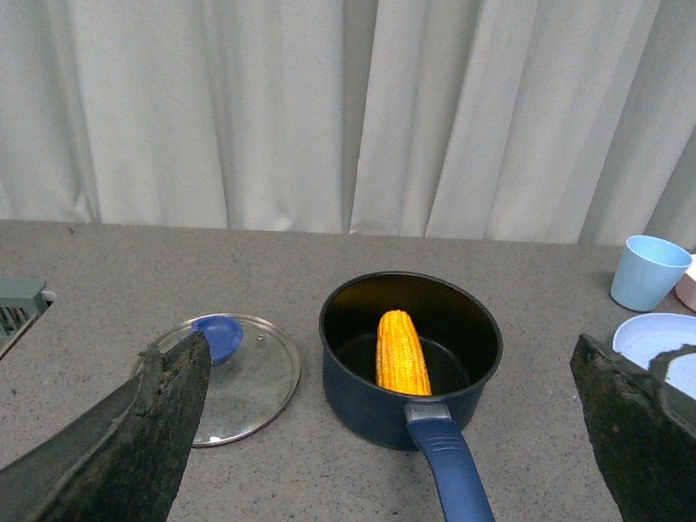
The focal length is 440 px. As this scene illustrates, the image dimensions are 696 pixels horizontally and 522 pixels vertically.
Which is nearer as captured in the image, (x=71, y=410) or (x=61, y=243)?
(x=71, y=410)

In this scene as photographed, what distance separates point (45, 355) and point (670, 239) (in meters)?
0.936

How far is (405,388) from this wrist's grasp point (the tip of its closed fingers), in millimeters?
288

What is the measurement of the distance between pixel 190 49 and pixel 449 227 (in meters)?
0.455

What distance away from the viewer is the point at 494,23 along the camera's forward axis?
529mm

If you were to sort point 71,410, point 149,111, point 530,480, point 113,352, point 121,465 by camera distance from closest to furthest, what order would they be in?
point 121,465 → point 530,480 → point 71,410 → point 113,352 → point 149,111

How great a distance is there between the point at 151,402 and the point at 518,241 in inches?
28.76

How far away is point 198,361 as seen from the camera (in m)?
0.090

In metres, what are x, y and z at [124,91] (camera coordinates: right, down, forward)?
(-0.301, -0.238, 0.581)

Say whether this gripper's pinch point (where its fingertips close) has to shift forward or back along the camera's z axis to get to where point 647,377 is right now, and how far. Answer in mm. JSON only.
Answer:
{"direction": "back", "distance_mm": 22}

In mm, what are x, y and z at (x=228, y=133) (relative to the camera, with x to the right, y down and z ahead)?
(-172, -196, 629)

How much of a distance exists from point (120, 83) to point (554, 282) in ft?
2.188

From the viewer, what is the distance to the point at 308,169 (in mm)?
639

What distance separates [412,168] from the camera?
65.9cm

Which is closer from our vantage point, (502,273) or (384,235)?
(502,273)

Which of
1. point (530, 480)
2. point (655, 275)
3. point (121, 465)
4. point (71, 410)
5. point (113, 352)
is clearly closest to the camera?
point (121, 465)

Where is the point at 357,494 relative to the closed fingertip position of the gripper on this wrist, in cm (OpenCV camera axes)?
(-0.2, 16.8, 25.3)

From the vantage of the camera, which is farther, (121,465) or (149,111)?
(149,111)

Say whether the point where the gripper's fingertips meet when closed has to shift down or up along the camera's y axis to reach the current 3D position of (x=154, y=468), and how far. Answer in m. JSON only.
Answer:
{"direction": "down", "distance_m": 0.017}

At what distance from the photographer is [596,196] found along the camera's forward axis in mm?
712

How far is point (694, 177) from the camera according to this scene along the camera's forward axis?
2.230 feet

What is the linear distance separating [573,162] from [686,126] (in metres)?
0.157

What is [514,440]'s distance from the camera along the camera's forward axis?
407 millimetres

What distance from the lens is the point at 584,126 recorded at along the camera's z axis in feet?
2.023

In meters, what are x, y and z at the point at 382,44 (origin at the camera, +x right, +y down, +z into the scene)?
(0.043, -0.279, 0.537)

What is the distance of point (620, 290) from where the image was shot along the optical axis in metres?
0.590

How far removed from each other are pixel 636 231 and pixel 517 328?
1.145 feet
